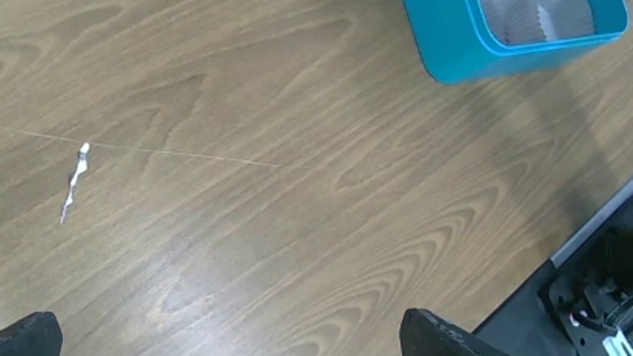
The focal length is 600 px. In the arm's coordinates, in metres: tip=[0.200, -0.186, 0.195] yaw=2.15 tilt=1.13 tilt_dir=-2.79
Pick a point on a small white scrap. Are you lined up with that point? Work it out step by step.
Small white scrap: pixel (84, 150)
Where the gripper would land if lowered vertically: (80, 351)
Error right in the picture ≈ -0.003 m
Error up in the picture ≈ 0.112 m
Picture right, in the arm's axes = (cos(yaw), sin(yaw)) = (cos(2.15), sin(2.15)) = (-0.547, 0.837)
Picture up, in the arm's axes = (-sin(yaw), cos(yaw)) = (-0.837, -0.547)
Move = error right · picture right + error up · picture up = -0.003 · (-0.547, 0.837) + 0.112 · (-0.837, -0.547) = (-0.092, -0.064) m
Target = tip + move = (0.200, -0.186) + (-0.092, -0.064) = (0.108, -0.250) m
Distance to move = √((-0.092)² + (-0.064)²) = 0.112 m
Lined up (within 0.02 m)? 0.112 ≥ 0.02, so no
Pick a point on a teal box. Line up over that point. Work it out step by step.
Teal box: pixel (459, 46)
Where the gripper would land if lowered vertically: (80, 351)
Error right in the picture ≈ 0.256 m
Error up in the picture ≈ 0.220 m
Picture right, in the arm's axes = (cos(yaw), sin(yaw)) = (cos(2.15), sin(2.15)) = (-0.547, 0.837)
Picture up, in the arm's axes = (-sin(yaw), cos(yaw)) = (-0.837, -0.547)
Move = error right · picture right + error up · picture up = 0.256 · (-0.547, 0.837) + 0.220 · (-0.837, -0.547) = (-0.324, 0.094) m
Target = tip + move = (0.200, -0.186) + (-0.324, 0.094) = (-0.124, -0.092) m
Distance to move = √((-0.324)² + 0.094²) = 0.337 m
Lined up before moving (within 0.02 m)? 0.337 ≥ 0.02, so no
